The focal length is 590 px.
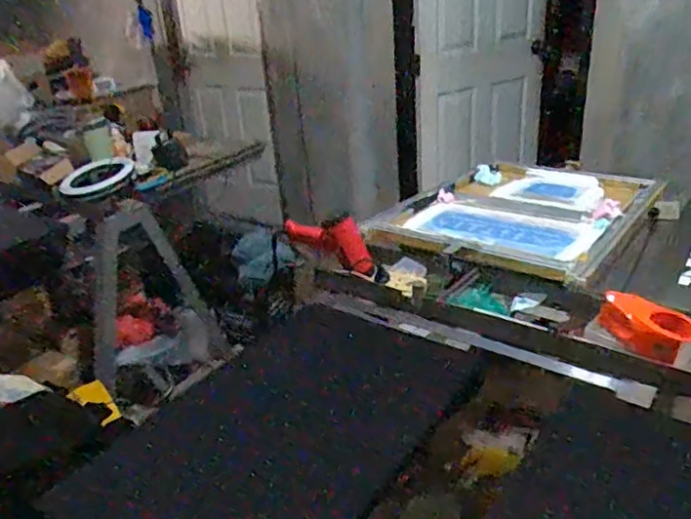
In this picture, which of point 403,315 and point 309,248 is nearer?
point 403,315

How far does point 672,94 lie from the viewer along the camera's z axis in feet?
7.243

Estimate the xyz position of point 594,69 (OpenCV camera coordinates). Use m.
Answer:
(0.991, -0.754, 2.333)

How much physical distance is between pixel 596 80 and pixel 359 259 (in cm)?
158.1

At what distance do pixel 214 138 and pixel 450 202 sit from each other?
94.8 centimetres

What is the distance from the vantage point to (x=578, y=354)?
41.04 inches

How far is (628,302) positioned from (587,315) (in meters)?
0.096

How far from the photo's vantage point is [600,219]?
1418 millimetres

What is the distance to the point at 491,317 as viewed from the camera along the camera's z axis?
112.7 centimetres

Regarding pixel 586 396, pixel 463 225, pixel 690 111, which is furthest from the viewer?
pixel 690 111

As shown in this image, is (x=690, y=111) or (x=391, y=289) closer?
(x=391, y=289)

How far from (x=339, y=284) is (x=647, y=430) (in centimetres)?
64.0

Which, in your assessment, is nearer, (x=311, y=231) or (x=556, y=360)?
(x=556, y=360)

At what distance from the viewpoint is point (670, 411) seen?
0.949 m

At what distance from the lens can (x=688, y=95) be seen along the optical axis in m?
2.177

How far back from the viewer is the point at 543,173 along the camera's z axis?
71.28 inches

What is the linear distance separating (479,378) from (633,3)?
1.748 m

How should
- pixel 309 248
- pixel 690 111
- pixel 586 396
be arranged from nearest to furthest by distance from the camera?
pixel 586 396 → pixel 309 248 → pixel 690 111

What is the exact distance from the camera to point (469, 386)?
43.66 inches

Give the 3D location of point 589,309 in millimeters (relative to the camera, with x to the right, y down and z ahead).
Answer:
(452, 93, 1086)

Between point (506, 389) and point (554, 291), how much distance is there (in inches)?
9.93

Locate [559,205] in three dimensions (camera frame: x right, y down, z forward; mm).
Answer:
(598, -151, 1641)

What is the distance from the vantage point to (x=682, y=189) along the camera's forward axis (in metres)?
2.243
